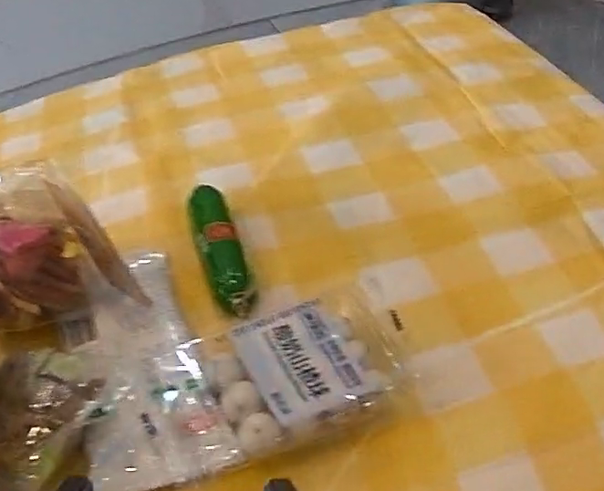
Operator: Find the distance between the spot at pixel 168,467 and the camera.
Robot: 243 mm
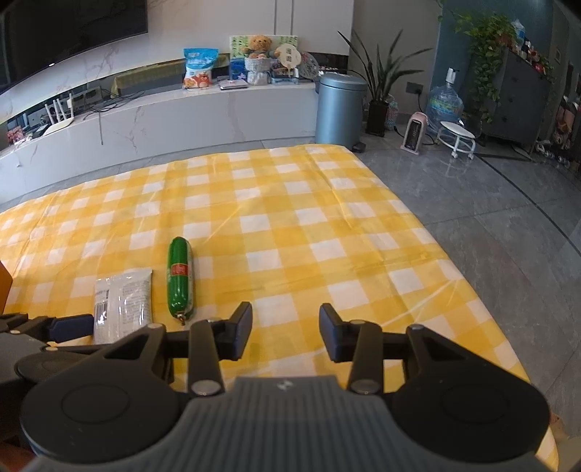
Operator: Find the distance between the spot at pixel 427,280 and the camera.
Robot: 238 mm
